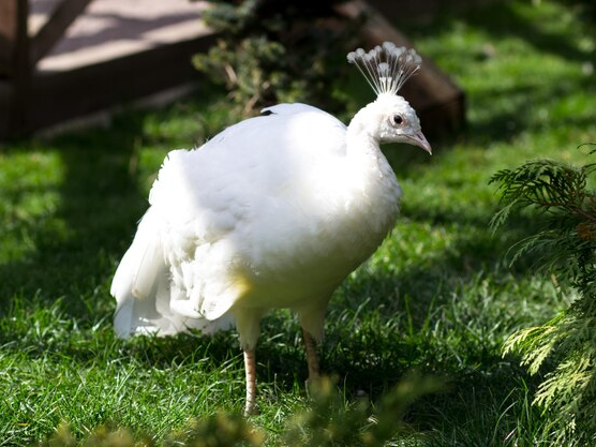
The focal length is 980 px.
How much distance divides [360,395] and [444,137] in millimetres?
3574

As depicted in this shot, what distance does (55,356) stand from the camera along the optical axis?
3.78 m

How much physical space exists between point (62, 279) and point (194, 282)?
53.9 inches

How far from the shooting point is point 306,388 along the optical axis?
11.7 ft

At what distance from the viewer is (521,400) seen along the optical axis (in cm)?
322

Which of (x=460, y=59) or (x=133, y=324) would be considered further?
(x=460, y=59)

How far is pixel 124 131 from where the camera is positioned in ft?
22.8

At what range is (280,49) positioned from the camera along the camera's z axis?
4965mm

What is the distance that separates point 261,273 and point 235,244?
131mm

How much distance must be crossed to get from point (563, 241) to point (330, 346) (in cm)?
133

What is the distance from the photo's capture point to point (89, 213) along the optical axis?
552 centimetres

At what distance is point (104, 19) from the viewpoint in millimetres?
7649

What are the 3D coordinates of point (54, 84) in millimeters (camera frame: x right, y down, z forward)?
(-1715, -980, 6900)

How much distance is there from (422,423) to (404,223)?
2.12 m

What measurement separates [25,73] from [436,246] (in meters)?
3.29

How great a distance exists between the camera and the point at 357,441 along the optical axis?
299 cm

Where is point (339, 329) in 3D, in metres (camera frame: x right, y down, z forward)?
(0.17, 0.44, 4.03)

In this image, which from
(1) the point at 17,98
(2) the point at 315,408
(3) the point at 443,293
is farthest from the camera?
(1) the point at 17,98

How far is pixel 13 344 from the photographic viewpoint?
3.83 m

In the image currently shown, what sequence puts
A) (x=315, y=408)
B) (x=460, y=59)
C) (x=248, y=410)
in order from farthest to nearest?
1. (x=460, y=59)
2. (x=248, y=410)
3. (x=315, y=408)

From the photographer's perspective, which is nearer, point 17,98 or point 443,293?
point 443,293

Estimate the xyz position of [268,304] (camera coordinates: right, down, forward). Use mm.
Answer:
(-99, 275, 3307)

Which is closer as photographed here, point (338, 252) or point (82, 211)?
point (338, 252)
